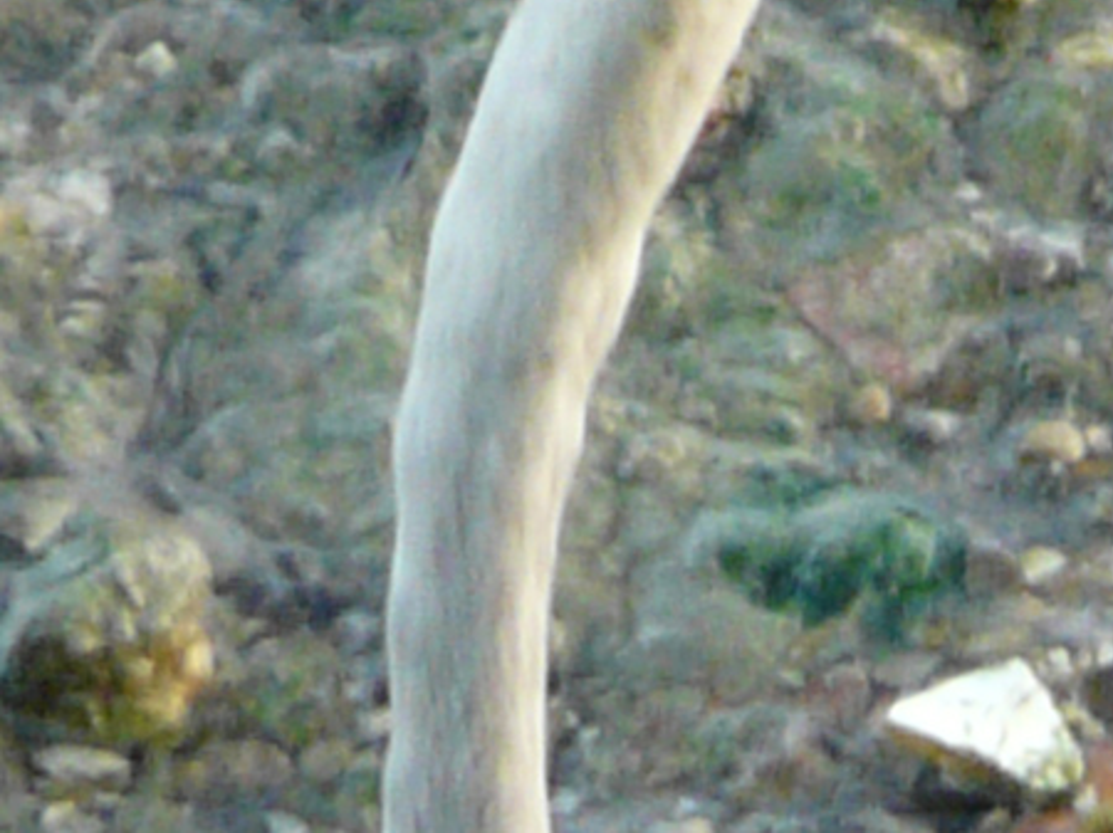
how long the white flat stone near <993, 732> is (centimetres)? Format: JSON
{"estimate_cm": 2.9}

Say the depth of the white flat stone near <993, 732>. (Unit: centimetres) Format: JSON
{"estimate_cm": 63.5}

